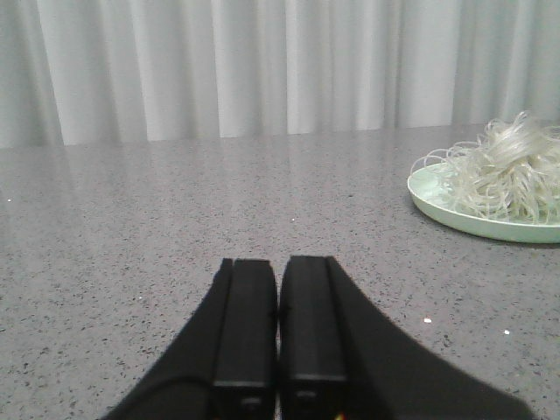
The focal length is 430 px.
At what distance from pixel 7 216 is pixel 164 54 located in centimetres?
40.1

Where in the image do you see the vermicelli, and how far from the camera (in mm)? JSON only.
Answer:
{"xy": [507, 171], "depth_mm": 353}

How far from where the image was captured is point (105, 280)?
331mm

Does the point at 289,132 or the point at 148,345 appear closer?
the point at 148,345

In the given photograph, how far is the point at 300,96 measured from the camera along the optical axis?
774mm

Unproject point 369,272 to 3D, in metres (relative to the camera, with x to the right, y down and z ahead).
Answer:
(0.066, 0.061, 0.320)

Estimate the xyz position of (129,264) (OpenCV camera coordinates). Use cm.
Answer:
(-12.4, 6.0, 35.1)

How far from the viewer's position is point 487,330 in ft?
0.832

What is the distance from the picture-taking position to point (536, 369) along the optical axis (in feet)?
0.730

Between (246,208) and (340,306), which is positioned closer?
(340,306)

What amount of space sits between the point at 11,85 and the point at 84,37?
0.530ft

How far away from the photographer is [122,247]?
38.3cm

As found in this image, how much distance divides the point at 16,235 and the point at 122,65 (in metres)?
0.439

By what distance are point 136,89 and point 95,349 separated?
609 mm

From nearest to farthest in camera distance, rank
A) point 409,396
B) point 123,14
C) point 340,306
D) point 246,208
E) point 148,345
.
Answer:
point 409,396 < point 340,306 < point 148,345 < point 246,208 < point 123,14

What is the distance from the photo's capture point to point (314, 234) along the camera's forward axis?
388mm

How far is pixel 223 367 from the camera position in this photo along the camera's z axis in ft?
0.246

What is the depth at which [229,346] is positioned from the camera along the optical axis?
8.0 cm
